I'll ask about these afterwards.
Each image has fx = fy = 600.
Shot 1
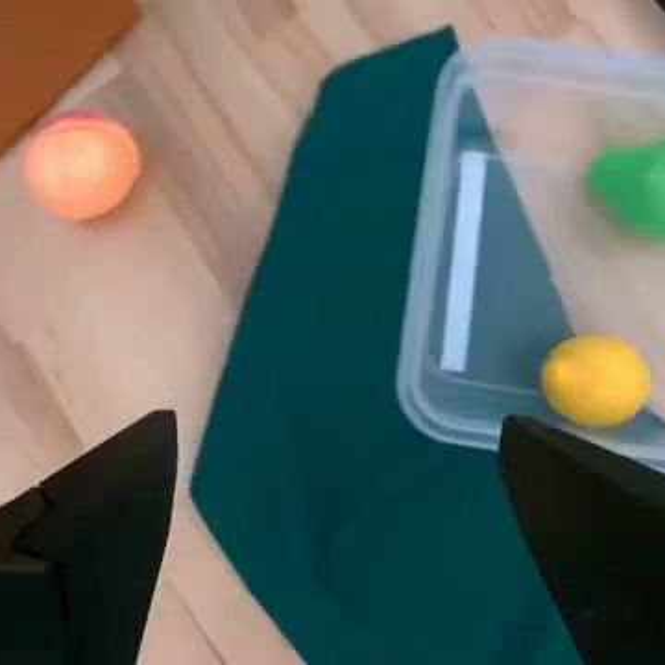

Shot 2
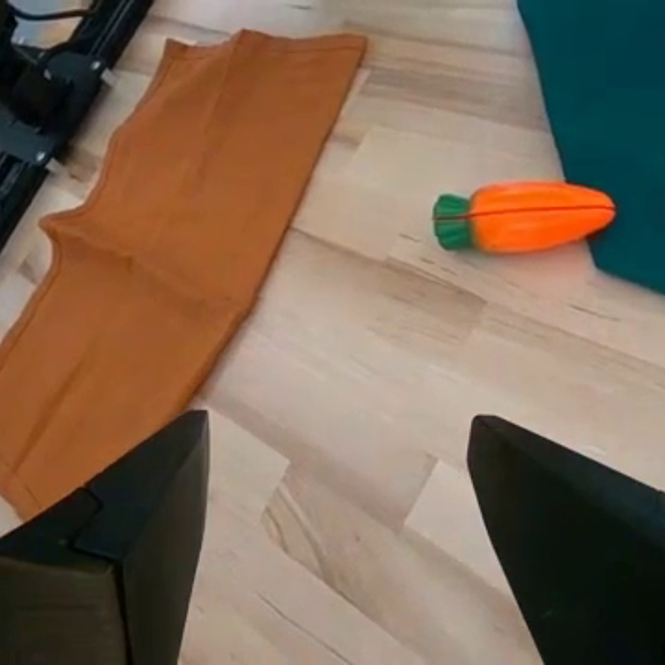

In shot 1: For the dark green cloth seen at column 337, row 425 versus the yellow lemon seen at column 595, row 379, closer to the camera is the yellow lemon.
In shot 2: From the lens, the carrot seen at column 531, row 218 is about 12.3 inches away.
